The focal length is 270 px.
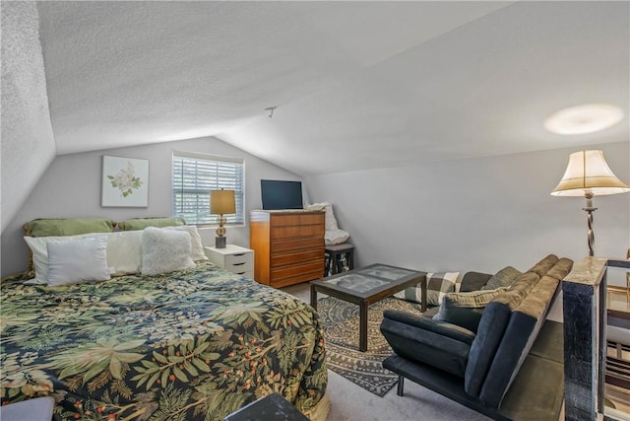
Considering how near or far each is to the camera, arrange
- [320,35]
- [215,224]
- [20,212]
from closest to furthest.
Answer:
[320,35], [20,212], [215,224]

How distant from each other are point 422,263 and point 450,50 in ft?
9.06

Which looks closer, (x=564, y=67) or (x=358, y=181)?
(x=564, y=67)

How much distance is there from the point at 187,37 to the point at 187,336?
1.32 meters

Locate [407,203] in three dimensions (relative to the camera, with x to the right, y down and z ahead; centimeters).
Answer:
(131, -10, 384)

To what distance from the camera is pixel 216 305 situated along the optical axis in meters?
1.71

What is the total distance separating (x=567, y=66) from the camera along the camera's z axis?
1.72 meters

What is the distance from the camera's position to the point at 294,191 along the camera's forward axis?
4.77 m

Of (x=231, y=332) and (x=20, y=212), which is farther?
(x=20, y=212)

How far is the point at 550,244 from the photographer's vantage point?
110 inches

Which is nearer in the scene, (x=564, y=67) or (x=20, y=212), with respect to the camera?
(x=564, y=67)

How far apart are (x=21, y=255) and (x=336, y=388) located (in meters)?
3.11

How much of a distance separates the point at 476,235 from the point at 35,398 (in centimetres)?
376

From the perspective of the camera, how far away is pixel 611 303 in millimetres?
2109

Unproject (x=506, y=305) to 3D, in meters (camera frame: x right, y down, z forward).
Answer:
(0.87, 0.43, 1.23)

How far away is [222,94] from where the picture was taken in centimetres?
190

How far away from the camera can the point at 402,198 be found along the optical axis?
3861mm

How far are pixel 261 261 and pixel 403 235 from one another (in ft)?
6.93

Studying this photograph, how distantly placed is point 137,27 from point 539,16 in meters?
1.93

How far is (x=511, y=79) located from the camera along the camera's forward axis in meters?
1.92

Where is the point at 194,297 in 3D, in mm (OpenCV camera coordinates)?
(-842, 605, 1887)

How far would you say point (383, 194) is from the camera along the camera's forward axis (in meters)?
4.04

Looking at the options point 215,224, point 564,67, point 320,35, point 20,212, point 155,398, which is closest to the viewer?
point 155,398
